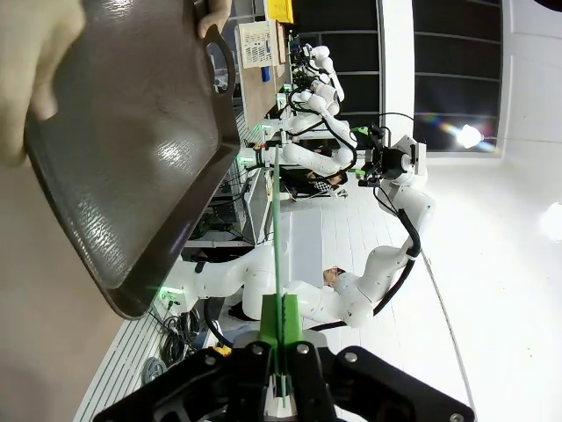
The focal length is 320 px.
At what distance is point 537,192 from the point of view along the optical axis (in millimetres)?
4149

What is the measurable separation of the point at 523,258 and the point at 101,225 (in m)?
4.36

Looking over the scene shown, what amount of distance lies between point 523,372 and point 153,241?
3.23m

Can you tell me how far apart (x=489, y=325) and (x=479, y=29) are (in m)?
5.42

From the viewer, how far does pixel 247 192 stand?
2.06m

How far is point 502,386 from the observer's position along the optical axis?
6.538 feet

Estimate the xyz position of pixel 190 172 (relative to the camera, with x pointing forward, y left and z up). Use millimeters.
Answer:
(438, 132, 60)

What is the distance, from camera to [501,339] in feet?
7.82

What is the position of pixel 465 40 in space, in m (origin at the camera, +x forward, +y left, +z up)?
(4.726, -3.551, 3.367)

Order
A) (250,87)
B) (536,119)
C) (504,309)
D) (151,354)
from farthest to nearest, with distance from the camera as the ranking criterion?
1. (536,119)
2. (504,309)
3. (250,87)
4. (151,354)

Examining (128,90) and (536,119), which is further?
(536,119)

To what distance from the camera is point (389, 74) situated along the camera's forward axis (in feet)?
17.66

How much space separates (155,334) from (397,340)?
7.993 feet

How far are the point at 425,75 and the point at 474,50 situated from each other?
122.7 cm

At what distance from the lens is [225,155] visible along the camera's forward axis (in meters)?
0.51

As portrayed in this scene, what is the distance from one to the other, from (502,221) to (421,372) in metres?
2.75

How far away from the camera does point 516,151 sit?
15.886 feet

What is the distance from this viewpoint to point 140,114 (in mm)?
322

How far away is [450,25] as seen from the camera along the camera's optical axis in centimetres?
467.3

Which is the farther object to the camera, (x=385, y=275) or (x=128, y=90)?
(x=385, y=275)

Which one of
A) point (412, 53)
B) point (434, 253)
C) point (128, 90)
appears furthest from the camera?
point (412, 53)

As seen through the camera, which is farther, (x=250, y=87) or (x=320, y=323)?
(x=250, y=87)

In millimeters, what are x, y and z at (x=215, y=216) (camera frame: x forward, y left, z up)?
(2261, 482, -17)
